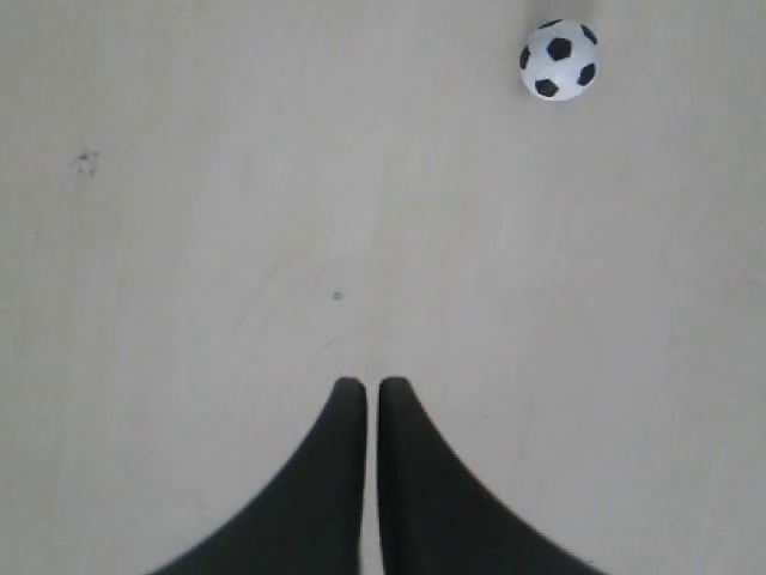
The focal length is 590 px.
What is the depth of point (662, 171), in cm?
31.1
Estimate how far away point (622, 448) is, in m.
0.324
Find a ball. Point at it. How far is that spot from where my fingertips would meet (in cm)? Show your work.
Where the fingertips would meet: pixel (377, 419), depth ≈ 12.0 cm
Ball: pixel (559, 54), depth ≈ 28.3 cm
Forward = object depth - fingertip depth = 28.3 - 12.0 = 16.3 cm
Right of the fingertips ≈ 8.6 cm
Down from the fingertips ≈ -13.1 cm
Distance = √(forward² + right² + down²) = √(16.3² + 8.6² + (-13.1)²) = 22.6 cm
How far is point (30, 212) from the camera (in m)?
0.261
